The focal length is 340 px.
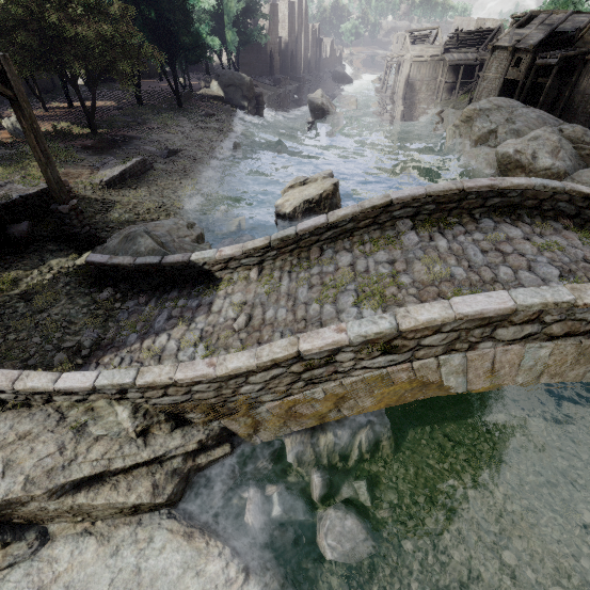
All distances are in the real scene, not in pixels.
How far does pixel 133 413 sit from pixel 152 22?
105 feet

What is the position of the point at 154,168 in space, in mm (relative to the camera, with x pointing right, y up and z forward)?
(-7437, 6695, 18659)

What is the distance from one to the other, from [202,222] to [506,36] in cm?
4481

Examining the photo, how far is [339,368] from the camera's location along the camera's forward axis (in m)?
5.18

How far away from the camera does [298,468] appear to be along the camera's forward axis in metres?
7.00

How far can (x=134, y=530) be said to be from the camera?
5258 mm

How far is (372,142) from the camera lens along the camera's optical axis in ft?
115

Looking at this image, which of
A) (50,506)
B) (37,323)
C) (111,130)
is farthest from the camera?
(111,130)

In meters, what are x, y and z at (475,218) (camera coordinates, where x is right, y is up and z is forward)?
(3.92, 1.65, 7.34)

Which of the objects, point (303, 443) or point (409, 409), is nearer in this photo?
point (303, 443)

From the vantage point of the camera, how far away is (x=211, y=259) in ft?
28.1

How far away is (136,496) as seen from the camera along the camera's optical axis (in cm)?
509

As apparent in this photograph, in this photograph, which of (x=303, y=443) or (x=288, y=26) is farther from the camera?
(x=288, y=26)

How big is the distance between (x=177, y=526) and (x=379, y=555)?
3658 millimetres

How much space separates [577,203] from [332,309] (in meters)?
5.83

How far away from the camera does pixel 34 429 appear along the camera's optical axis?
5553 millimetres

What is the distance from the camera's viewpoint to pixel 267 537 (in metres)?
5.88

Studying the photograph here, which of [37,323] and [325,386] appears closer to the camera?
[325,386]

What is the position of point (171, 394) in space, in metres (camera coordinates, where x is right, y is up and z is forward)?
(-2.10, -1.70, 5.83)

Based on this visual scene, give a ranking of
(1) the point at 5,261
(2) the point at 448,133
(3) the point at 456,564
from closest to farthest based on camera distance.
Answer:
(3) the point at 456,564
(1) the point at 5,261
(2) the point at 448,133

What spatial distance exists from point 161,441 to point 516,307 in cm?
583

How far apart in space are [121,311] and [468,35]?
230 ft

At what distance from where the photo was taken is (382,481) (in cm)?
709
